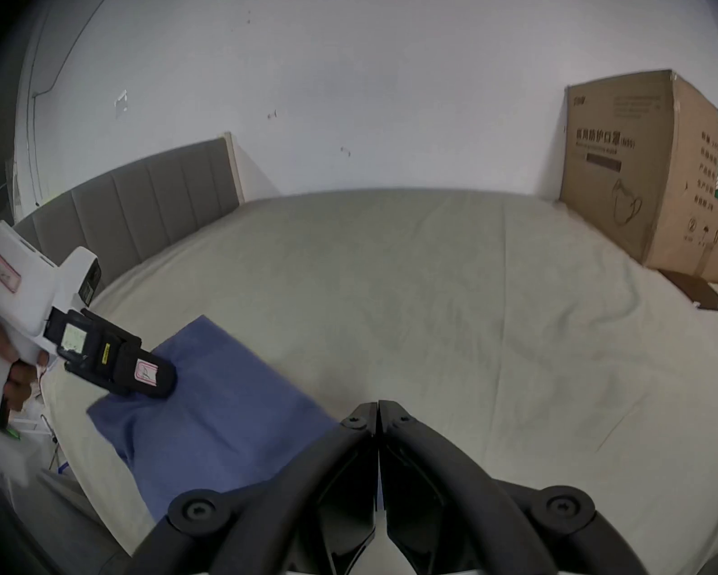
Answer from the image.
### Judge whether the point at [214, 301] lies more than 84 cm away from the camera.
no

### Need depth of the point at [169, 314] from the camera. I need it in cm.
39.7 cm

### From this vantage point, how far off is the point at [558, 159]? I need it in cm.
75.7 cm

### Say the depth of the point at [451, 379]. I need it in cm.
23.6 cm

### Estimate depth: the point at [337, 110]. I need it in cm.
91.0 cm

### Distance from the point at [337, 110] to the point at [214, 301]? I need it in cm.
91.9 cm

